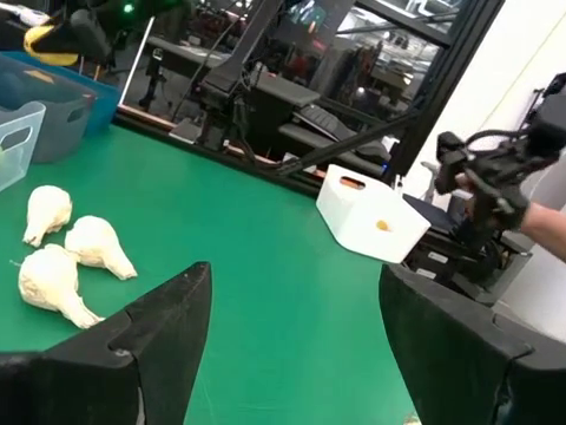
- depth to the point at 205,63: 1062 mm
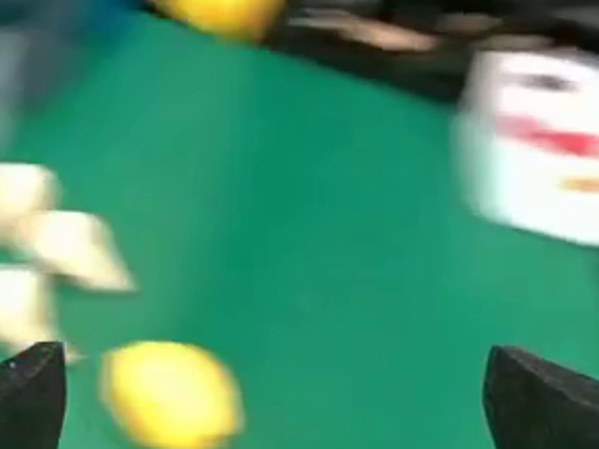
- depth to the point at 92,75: 641 mm
